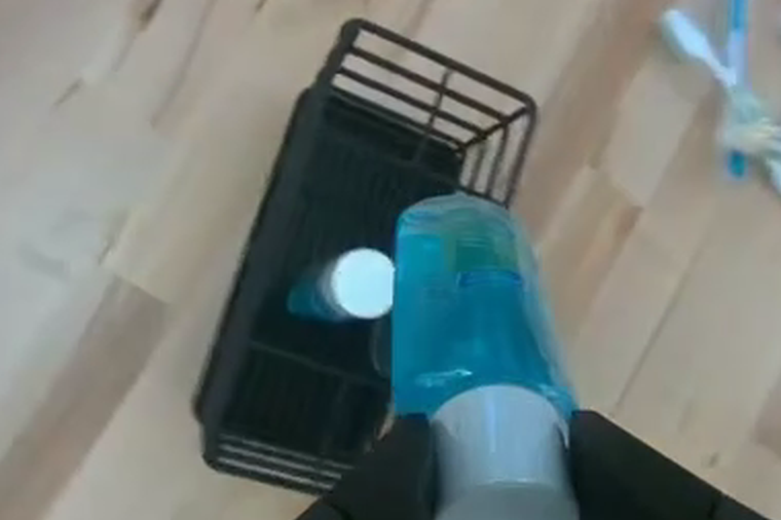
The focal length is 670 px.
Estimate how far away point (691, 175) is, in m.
0.382
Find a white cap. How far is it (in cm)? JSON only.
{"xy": [506, 516], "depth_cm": 9.4}
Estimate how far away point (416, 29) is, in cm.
32.6
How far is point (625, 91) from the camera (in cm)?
36.6
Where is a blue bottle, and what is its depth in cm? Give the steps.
Location: (477, 377)
Opposite edges: (395, 408), (559, 362)
Size in the image = sqrt((559 - 395)^2 + (408 - 362)^2) = 170 px
Real size ≈ 3.0 cm
Depth = focal length * real size / size in the image = 670 * 3.0 / 170 = 11.8 cm
